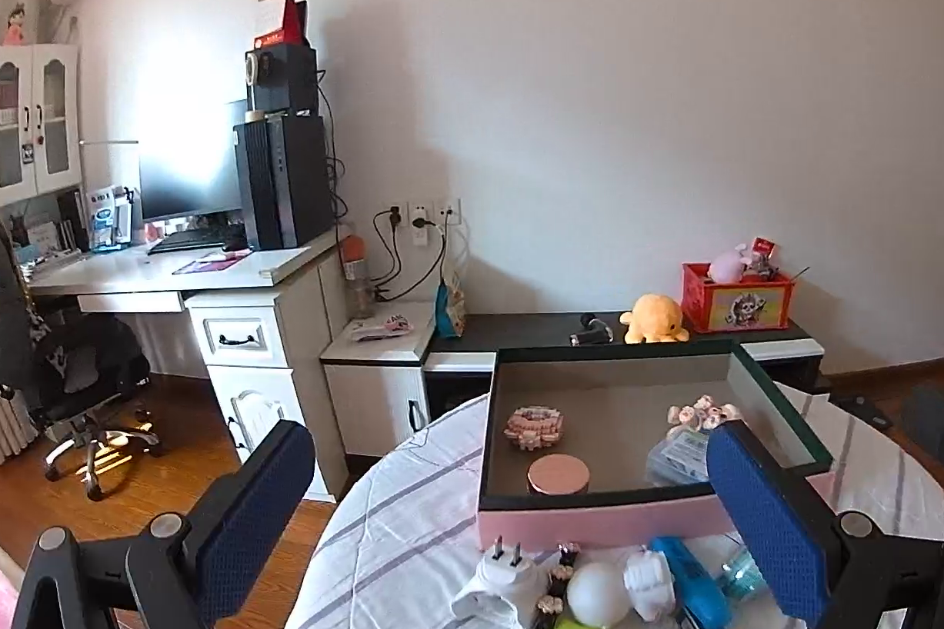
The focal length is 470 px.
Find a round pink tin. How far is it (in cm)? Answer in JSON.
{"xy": [557, 475], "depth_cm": 32.3}
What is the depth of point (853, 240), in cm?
143.9
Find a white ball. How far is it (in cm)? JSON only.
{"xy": [596, 594], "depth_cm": 23.9}
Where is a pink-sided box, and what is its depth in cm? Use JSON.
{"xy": [595, 520], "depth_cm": 30.2}
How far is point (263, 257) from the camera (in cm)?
114.0
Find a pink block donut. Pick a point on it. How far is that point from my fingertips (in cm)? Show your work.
Where the fingertips would meet: pixel (506, 410), depth: about 13.1 cm
Pink block donut: pixel (534, 425), depth: about 42.2 cm
Forward = object depth - fingertip depth = 42.2 - 13.1 = 29.1 cm
Right of the fingertips: about 2.5 cm
Down from the fingertips: about 9.3 cm
Straight-line distance = sqrt(forward^2 + right^2 + down^2) = sqrt(29.1^2 + 2.5^2 + 9.3^2) = 30.7 cm
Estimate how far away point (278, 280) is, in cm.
104.5
